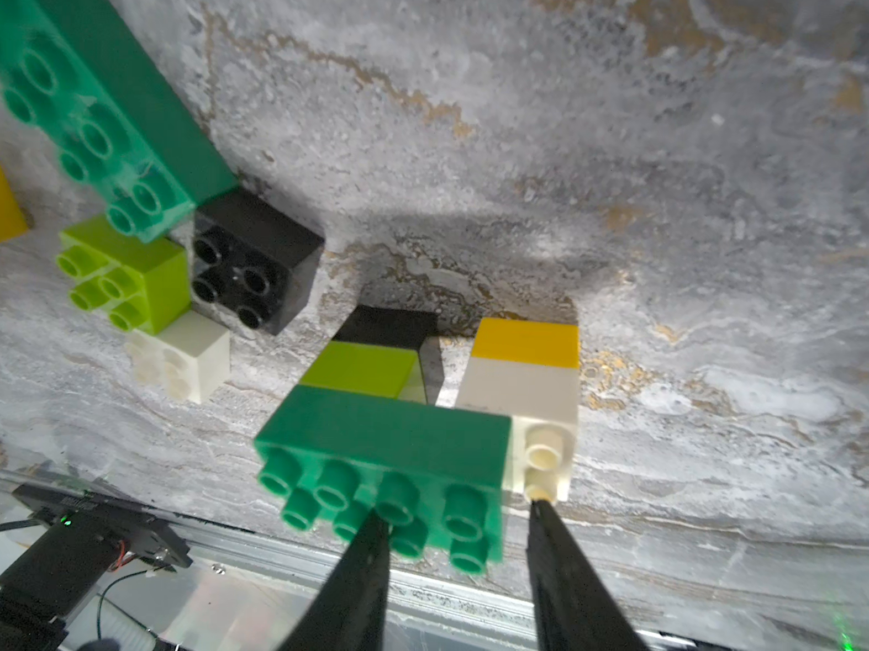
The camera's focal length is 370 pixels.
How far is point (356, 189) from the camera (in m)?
0.109
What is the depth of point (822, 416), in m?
0.114
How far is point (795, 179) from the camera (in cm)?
8.3
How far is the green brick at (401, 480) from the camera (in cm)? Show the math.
Real size ≈ 5.4 cm
Edges: (261, 458), (500, 496)
Apparent size = √((500 - 261)² + (496 - 458)²) = 242 px
Depth = focal length × real size / apparent size = 370 × 5.4 / 242 = 8.3 cm
